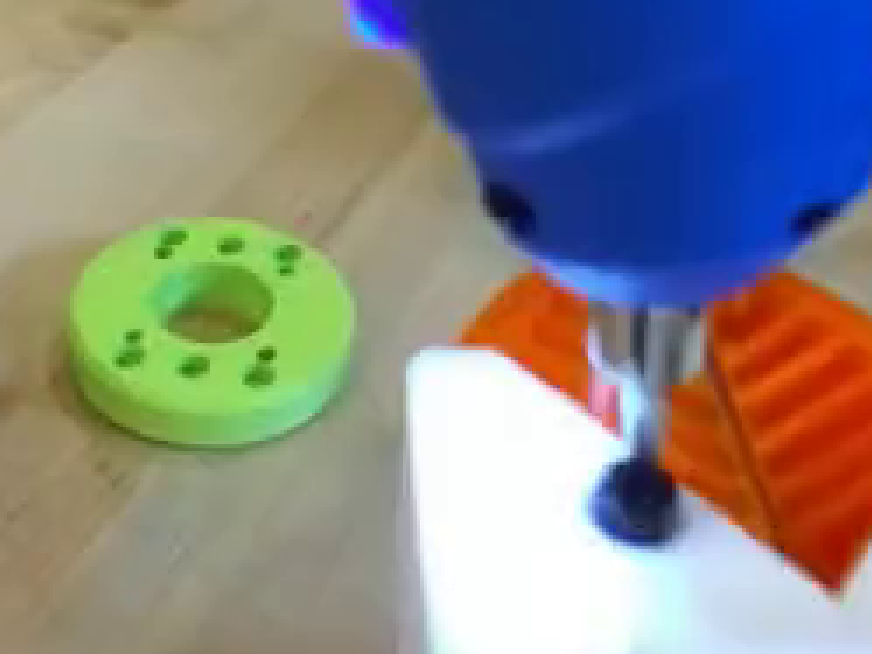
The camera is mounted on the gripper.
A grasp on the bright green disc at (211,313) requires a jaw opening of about 0.084 m.
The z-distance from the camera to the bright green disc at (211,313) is 0.408 m.
